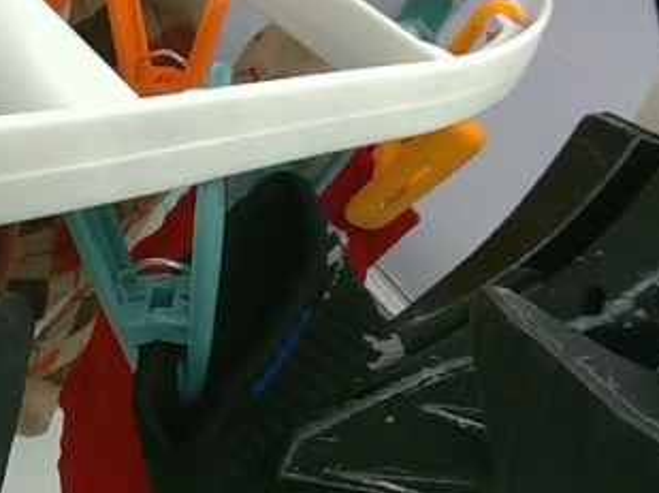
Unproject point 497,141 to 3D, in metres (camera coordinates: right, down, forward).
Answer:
(0.157, -0.100, 0.806)

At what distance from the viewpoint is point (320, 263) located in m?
0.189

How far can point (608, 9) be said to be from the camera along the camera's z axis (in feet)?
2.328

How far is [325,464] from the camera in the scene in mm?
196

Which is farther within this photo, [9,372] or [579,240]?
[579,240]

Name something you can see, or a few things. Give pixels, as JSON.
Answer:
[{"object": "teal clip", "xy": [152, 308]}]

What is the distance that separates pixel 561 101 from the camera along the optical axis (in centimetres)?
75.8

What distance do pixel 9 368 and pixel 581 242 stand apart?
146mm

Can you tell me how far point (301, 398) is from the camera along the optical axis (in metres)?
0.194

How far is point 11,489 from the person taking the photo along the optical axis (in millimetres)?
531

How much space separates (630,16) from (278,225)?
1.975 feet

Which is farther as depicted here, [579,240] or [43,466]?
[43,466]

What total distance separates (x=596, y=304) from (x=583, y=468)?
4.25 inches

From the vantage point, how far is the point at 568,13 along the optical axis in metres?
0.729

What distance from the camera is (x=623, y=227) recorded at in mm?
209

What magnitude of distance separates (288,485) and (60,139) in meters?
0.105

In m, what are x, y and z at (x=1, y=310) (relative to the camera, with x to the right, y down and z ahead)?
(-0.052, 0.010, 0.129)

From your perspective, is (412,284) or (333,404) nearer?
(333,404)
